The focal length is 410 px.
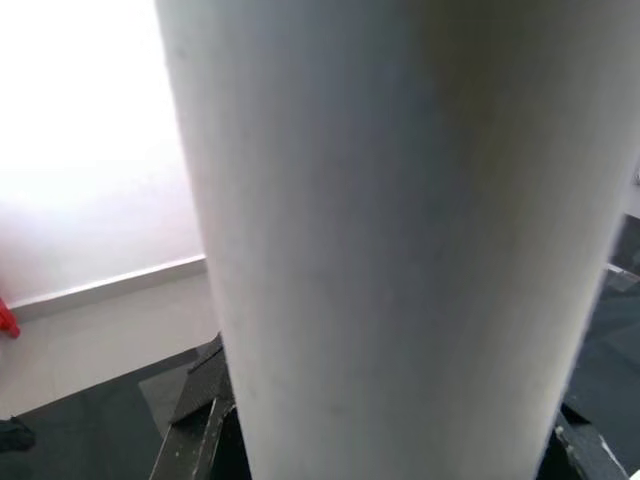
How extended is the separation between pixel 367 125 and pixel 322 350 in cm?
2.9

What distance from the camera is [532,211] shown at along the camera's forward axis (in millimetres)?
46

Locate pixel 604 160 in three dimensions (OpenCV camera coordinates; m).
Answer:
(0.033, -0.009, 0.048)

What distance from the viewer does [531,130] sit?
4.4 centimetres

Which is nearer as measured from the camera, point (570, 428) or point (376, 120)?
point (376, 120)

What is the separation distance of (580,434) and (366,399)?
0.121 feet

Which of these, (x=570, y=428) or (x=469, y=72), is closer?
(x=469, y=72)

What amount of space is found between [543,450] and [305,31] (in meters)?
0.072

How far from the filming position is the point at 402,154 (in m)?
0.044

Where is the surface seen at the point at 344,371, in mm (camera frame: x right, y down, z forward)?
(3, 18, 54)

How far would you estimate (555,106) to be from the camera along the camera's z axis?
1.72 inches

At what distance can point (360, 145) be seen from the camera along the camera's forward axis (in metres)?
0.044

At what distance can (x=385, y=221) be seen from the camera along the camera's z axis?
46mm

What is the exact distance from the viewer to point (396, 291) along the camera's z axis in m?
0.048

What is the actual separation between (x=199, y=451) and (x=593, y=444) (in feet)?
0.197

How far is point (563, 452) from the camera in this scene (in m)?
0.063

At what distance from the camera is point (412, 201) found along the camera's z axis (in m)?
0.045

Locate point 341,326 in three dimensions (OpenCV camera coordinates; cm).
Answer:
(0.3, 1.2, 5.1)

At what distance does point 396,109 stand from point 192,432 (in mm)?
56

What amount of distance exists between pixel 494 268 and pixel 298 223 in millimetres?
24
